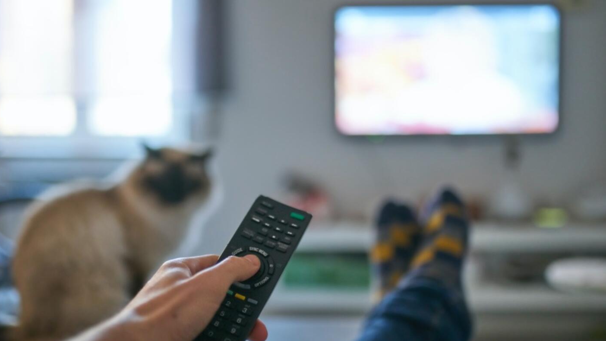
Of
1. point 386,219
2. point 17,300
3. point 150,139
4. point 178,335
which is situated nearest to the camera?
point 178,335

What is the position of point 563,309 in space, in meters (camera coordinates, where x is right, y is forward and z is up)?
(0.93, 2.05, -0.50)

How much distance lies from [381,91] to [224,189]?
2.61 feet

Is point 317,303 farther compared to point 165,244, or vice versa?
point 317,303

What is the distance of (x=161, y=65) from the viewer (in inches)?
98.8

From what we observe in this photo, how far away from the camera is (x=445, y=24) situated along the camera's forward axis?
232 centimetres

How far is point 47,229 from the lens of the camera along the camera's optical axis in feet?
4.01

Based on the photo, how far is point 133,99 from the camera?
8.48 feet

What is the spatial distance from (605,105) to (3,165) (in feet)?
8.56

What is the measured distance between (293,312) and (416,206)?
2.16 feet

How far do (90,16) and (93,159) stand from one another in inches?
24.5

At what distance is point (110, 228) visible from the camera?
4.34 feet

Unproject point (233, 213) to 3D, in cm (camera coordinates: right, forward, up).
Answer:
(-31, 251, -19)

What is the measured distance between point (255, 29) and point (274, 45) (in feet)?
0.35

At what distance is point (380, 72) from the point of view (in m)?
2.35

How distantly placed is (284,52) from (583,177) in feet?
4.49

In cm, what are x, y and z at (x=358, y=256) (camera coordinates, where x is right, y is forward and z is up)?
(21, 220, -33)

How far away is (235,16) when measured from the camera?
247 centimetres

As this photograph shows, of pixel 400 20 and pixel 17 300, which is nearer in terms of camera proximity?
pixel 17 300

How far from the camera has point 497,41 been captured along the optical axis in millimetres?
2310

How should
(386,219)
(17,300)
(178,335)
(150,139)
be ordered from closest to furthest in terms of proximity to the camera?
1. (178,335)
2. (17,300)
3. (386,219)
4. (150,139)

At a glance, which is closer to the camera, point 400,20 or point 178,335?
point 178,335

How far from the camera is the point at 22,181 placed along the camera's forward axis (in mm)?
2503
